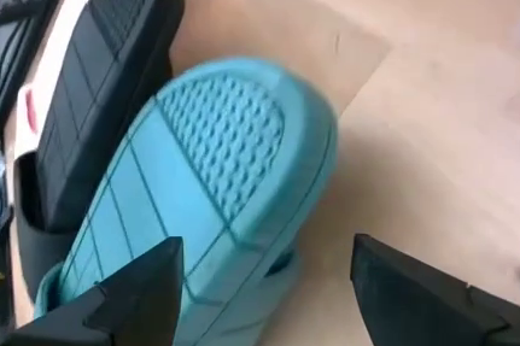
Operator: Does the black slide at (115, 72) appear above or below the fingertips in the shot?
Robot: above
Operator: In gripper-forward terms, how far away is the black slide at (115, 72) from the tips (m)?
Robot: 0.102
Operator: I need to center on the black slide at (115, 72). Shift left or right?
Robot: left
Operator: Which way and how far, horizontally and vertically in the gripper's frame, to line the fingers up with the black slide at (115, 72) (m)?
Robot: left by 0.067, then up by 0.041
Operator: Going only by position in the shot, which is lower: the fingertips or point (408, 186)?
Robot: the fingertips
